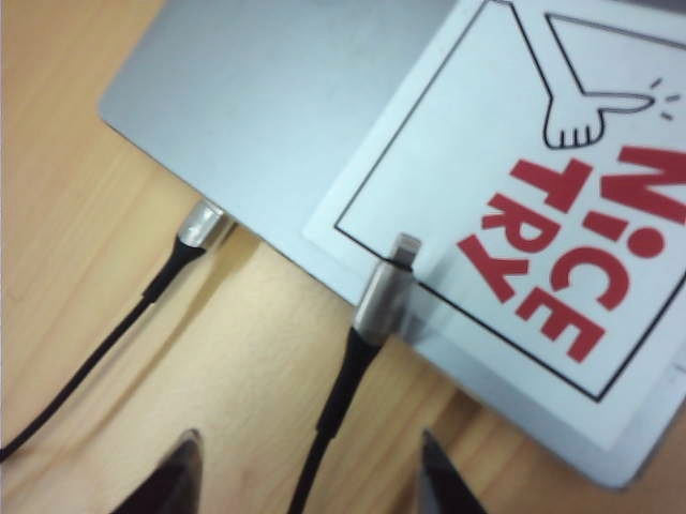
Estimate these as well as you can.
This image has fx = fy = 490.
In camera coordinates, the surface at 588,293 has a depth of 101 mm.
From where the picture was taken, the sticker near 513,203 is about 114 mm away.
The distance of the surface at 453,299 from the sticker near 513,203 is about 26 mm.
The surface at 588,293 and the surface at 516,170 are 34 mm apart.
